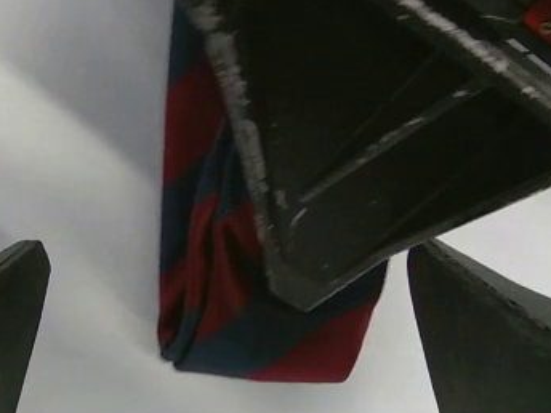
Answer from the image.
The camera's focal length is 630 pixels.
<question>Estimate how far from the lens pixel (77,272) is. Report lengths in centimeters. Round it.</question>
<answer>Somewhere near 18 centimeters.</answer>
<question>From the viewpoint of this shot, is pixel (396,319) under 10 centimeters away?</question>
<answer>No</answer>
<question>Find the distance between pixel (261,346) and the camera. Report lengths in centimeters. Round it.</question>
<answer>Depth: 17 centimeters.</answer>
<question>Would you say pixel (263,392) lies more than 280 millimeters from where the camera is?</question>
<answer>No</answer>
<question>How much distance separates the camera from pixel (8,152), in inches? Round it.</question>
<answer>7 inches or so.</answer>
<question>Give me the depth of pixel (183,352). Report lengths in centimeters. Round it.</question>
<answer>It's roughly 18 centimeters from the lens.</answer>
